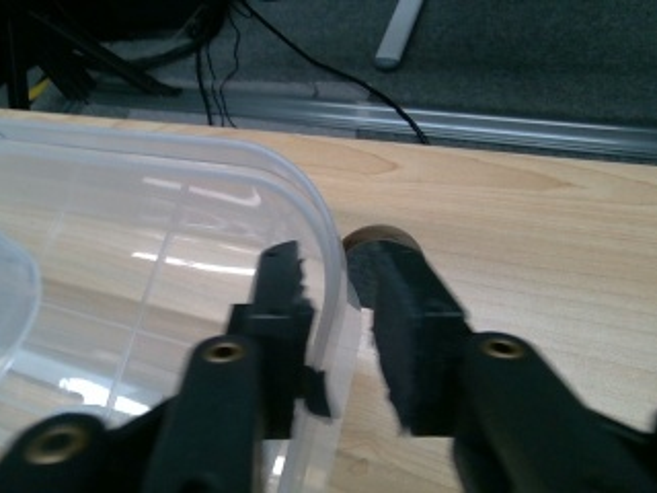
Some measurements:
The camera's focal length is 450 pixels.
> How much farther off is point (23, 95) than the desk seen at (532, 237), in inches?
About 38.1 inches
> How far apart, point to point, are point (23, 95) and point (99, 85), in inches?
About 11.6 inches
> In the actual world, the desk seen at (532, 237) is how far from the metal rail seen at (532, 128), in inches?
About 37.6 inches
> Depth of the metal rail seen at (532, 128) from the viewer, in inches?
About 42.3 inches
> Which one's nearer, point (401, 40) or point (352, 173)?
Point (352, 173)
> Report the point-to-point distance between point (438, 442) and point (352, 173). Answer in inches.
About 6.1 inches
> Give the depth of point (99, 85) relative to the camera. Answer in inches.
About 57.4 inches
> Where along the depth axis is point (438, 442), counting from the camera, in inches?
About 7.7 inches
